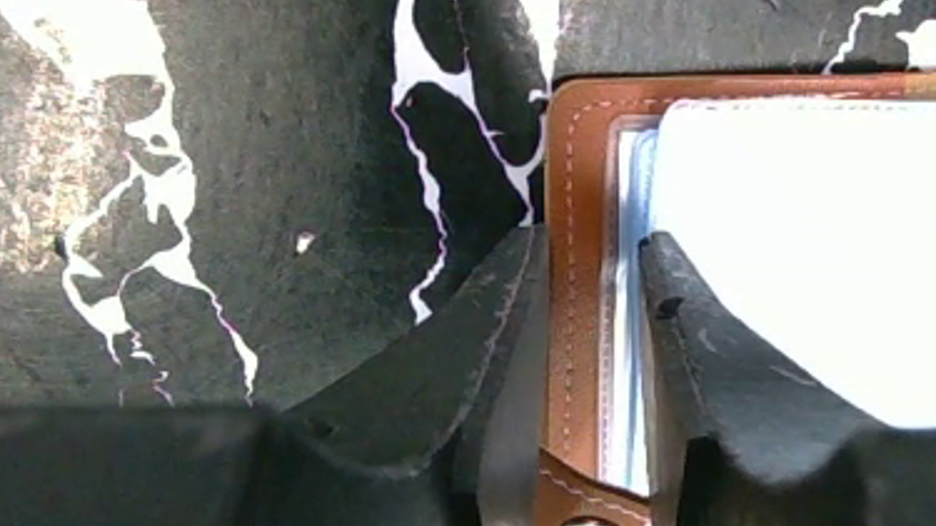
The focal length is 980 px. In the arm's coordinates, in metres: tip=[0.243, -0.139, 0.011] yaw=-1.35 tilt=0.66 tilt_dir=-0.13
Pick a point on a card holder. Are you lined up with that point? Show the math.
Card holder: pixel (580, 158)
Spot straight below the gripper: (587, 251)
Gap right in the picture ≈ -0.001 m
Gap up in the picture ≈ 0.015 m
Picture right, in the arm's axes = (cos(yaw), sin(yaw)) = (cos(-1.35), sin(-1.35)) = (0.219, -0.976)
Picture up, in the arm's axes = (-sin(yaw), cos(yaw)) = (0.976, 0.219)
Move = gap right × picture right + gap up × picture up = -0.001 × (0.219, -0.976) + 0.015 × (0.976, 0.219) = (0.014, 0.004) m
New position = tip + move = (0.243, -0.139) + (0.014, 0.004) = (0.257, -0.135) m
Distance to move = √(0.014² + 0.004²) = 0.015 m
Lined up (within 0.02 m)? 0.015 < 0.02, so yes
